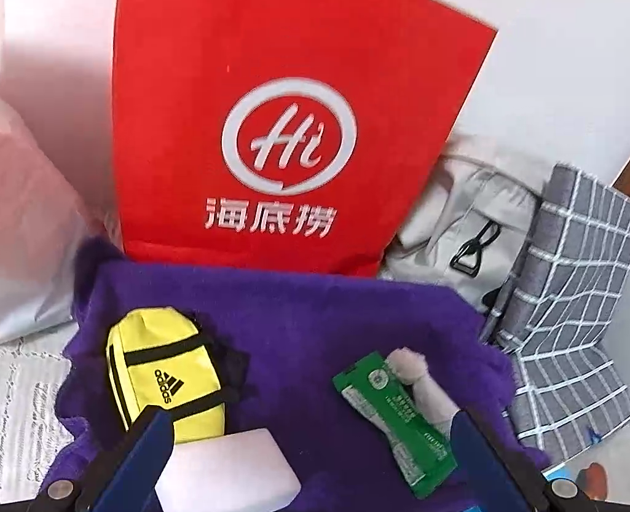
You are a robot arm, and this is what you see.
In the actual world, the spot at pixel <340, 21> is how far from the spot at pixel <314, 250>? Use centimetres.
Around 18.0 centimetres.
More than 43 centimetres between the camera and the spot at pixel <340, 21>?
No
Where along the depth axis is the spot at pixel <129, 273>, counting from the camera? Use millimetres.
Maybe 271 millimetres.
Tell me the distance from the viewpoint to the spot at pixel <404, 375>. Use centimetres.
About 30.5 centimetres.
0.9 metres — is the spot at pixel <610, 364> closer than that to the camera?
Yes
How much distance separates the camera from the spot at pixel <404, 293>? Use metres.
Roughly 0.351 metres.
